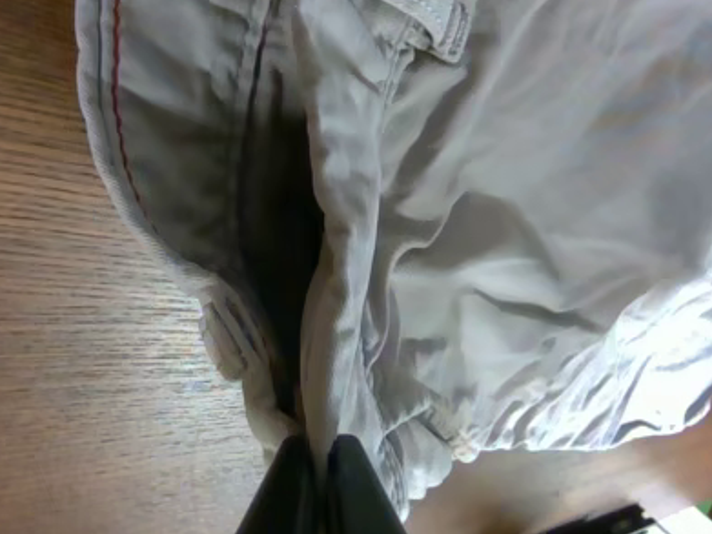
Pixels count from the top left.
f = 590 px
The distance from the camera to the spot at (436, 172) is 179 mm.
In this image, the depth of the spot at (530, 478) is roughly 382 mm.
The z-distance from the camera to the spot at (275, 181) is 142 mm.
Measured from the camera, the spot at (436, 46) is 151 mm away.
